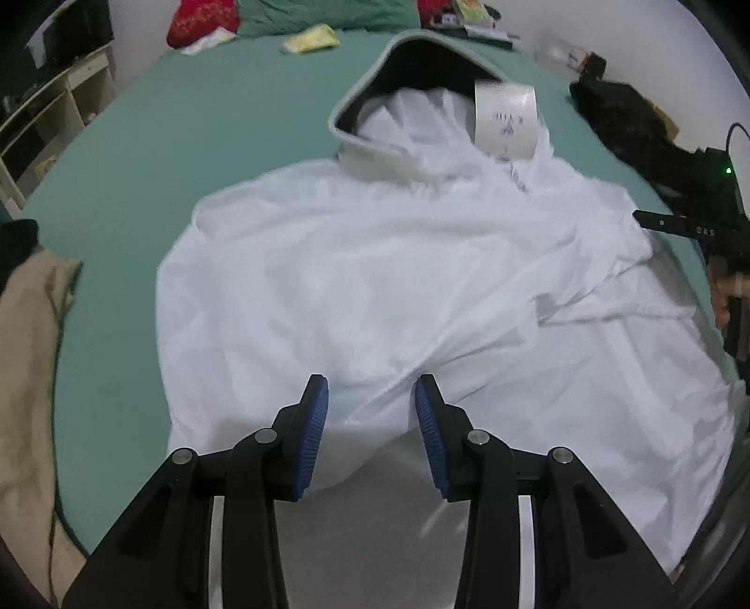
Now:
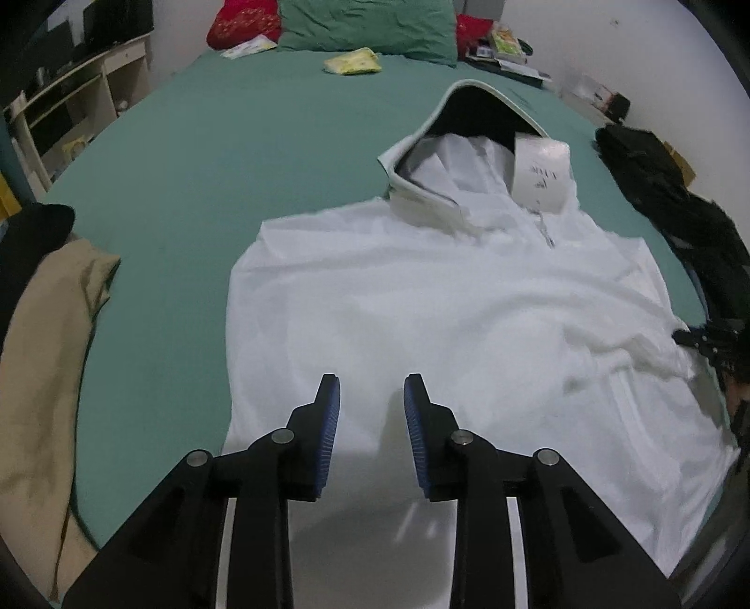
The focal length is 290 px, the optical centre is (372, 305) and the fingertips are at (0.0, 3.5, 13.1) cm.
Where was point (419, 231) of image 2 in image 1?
[370, 186]
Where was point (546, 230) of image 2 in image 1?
[517, 176]
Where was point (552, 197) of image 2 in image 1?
[521, 142]
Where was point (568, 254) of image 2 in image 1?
[544, 199]
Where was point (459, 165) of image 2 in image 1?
[415, 119]
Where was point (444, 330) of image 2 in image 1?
[402, 289]
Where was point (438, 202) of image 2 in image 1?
[388, 153]
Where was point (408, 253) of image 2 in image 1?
[358, 209]
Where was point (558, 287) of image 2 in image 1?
[533, 232]
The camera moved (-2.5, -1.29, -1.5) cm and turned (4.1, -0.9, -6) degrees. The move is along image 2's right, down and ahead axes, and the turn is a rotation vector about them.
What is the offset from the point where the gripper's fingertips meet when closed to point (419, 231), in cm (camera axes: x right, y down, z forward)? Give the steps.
In image 1: (370, 186)
Lens distortion: small
Without the rotation = (370, 186) rotated by (-4.1, 0.9, 6) degrees = (386, 210)
Parallax in x = 386 - 419 = -33 px
Pixels from centre = 386 - 372 = 14 px
Depth = (focal length * move right - pixels from centre * move ahead) / parallax = (290 * (-2.5) - 14 * (-1.5)) / (-33) = (-725 - (-21)) / (-33) = -704 / (-33) = 21.3 cm
Right of the camera: about 3.5 cm
Down from the camera: about -5.7 cm
Offset = (right, down, depth) - fingertips = (3.5, -5.7, 21.3) - (0.0, 3.5, 13.1) = (3.5, -9.2, 8.2) cm
Is that point where the fingertips would close? no
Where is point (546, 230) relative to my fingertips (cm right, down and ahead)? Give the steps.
In image 1: (517, 176)
Lens distortion: too large to triangulate
Estimated depth: about 23.8 cm
Right of the camera: about 16.9 cm
Down from the camera: about -7.3 cm
Offset = (right, down, depth) - fingertips = (16.9, -7.3, 23.8) - (0.0, 3.5, 13.1) = (16.9, -10.8, 10.7) cm
Is that point where the fingertips would close? no
